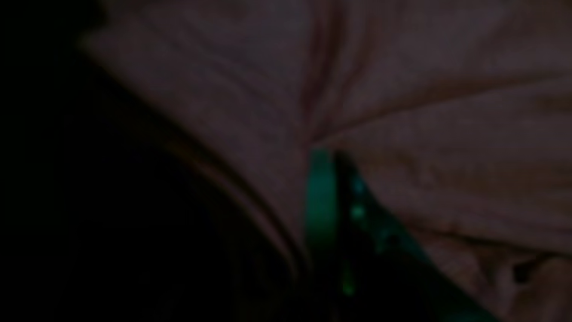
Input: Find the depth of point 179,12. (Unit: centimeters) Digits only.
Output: 13.9
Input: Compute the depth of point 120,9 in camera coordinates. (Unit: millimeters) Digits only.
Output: 134
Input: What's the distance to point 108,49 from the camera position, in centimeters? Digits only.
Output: 13.2
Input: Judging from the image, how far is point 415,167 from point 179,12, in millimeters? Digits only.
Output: 102
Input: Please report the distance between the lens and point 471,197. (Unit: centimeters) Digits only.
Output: 16.7
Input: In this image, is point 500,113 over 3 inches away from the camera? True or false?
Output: True
